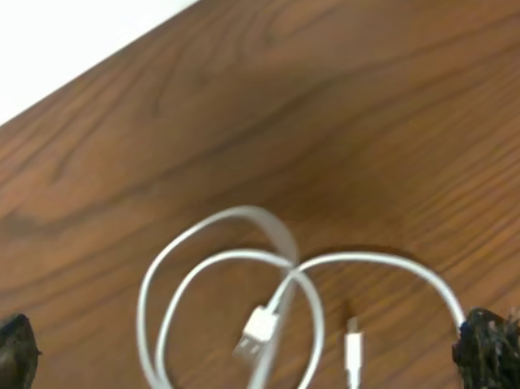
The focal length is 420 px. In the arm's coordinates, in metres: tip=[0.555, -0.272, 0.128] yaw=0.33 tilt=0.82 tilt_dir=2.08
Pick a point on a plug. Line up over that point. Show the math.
Plug: at (261, 325)
Where the gripper would land: (284, 367)
Offset right in the image ≈ -0.011 m
Offset up in the image ≈ 0.020 m
Image right, in the arm's axes = (cos(yaw), sin(yaw)) = (cos(0.33), sin(0.33)) = (0.946, 0.324)
Image up, in the arm's axes = (-sin(yaw), cos(yaw)) = (-0.324, 0.946)
Move = offset right × image right + offset up × image up = -0.011 × (0.946, 0.324) + 0.020 × (-0.324, 0.946) = (-0.017, 0.015) m
Target = tip + move = (0.555, -0.272) + (-0.017, 0.015) = (0.538, -0.257) m
Length of the move = √((-0.017)² + 0.015²) = 0.023 m
Already lined up (within 0.02 m)? 0.023 ≥ 0.02, so no
